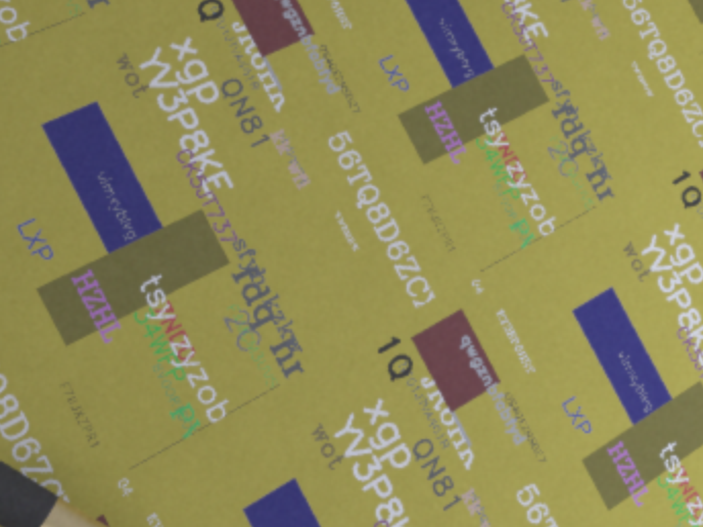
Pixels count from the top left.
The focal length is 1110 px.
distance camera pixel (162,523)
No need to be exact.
41 centimetres
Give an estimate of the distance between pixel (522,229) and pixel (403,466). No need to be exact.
11 centimetres
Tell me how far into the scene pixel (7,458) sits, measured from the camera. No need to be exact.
40 centimetres
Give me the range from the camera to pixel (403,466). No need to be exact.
45 centimetres
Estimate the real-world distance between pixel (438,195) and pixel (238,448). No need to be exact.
14 centimetres
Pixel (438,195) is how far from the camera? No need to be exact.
47 centimetres
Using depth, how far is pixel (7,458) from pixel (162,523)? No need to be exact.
6 centimetres
